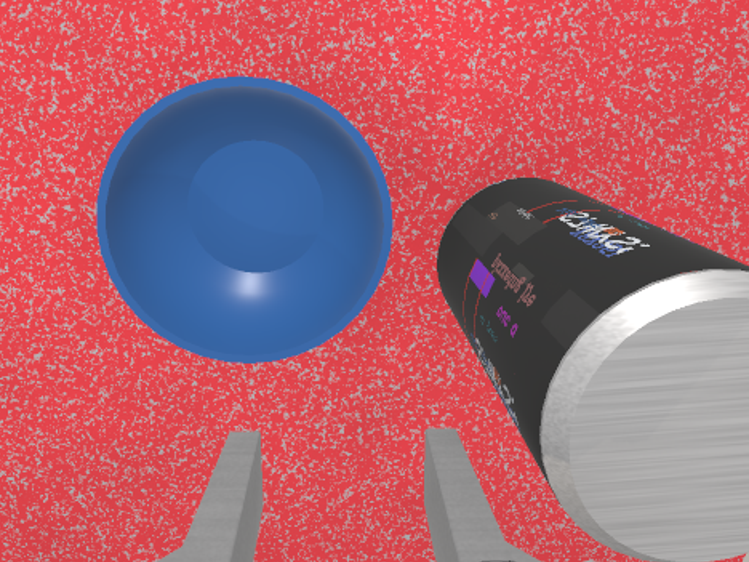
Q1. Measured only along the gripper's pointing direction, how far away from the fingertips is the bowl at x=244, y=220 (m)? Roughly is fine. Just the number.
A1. 0.10

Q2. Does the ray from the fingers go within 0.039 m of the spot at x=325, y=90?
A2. No.

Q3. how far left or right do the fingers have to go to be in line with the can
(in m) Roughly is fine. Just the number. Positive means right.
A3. +0.05

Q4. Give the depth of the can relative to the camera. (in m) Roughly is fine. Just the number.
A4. 0.11

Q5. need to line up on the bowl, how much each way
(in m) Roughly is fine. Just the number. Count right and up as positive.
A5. -0.04, +0.04

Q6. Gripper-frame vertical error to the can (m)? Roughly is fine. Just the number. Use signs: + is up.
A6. +0.04

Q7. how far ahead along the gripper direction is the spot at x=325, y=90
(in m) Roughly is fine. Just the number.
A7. 0.10

